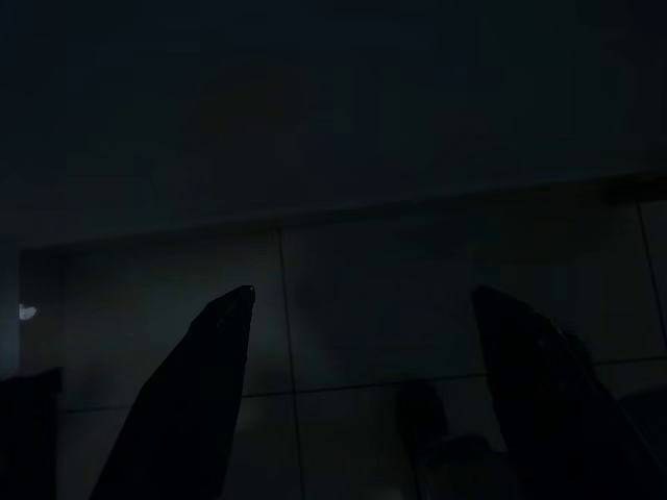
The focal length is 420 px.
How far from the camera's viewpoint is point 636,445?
0.062 metres

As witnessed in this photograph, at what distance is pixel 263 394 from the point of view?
633mm

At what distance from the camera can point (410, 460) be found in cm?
60.6

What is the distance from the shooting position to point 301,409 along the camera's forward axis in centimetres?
63.0

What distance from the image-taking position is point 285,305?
654 mm

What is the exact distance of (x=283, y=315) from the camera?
0.650 m

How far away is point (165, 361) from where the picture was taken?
0.260 ft

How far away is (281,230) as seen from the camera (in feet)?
2.185
